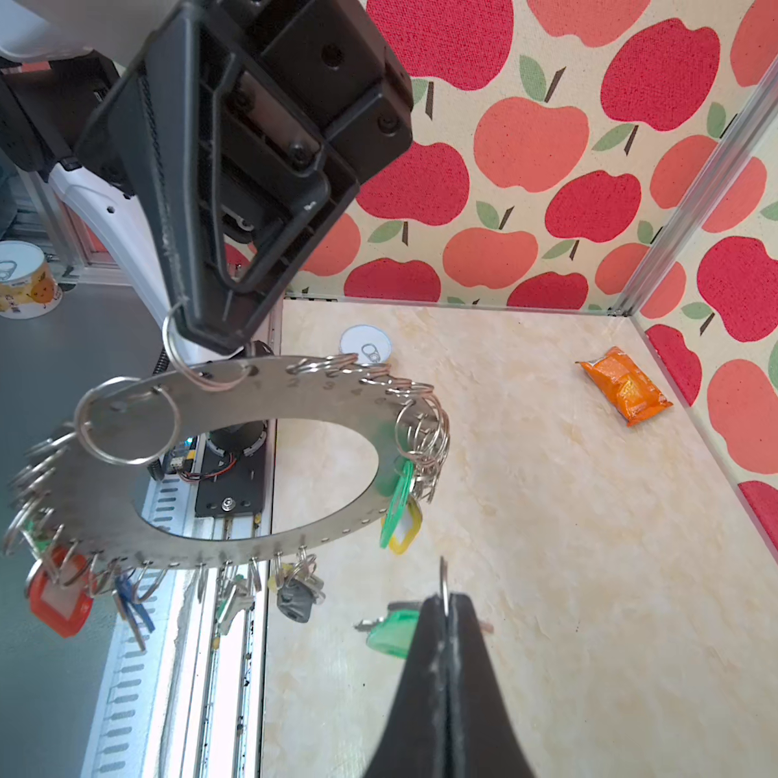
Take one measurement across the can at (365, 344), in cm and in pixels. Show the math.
Physical size ≈ 7.4 cm
Edge pixels: (340, 344), (392, 344)
Size in the image = 392 - 340 = 52 px
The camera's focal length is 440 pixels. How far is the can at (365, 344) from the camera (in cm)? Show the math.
Distance = focal length · physical size / size in the image = 440 · 7.4 / 52 = 62.6 cm
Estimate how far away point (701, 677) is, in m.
0.516
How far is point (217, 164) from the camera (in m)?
0.117
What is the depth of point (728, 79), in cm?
66.6
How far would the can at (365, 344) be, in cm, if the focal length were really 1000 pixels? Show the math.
Distance = focal length · physical size / size in the image = 1000 · 7.4 / 52 = 142.3 cm
